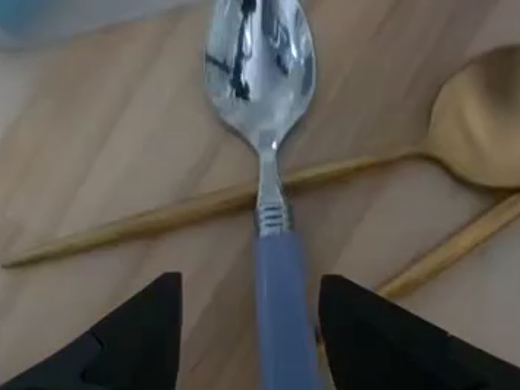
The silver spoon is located 7.9 cm from the end effector's fingertips.
